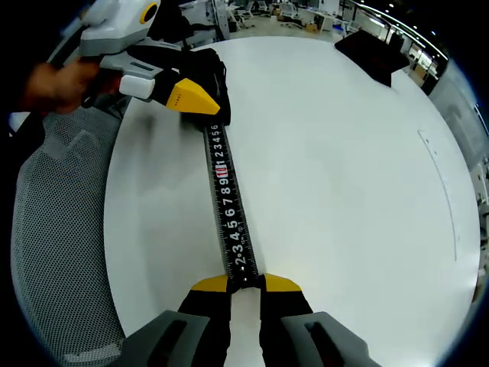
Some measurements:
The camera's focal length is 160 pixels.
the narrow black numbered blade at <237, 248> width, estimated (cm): 2
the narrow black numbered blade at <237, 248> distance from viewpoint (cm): 11
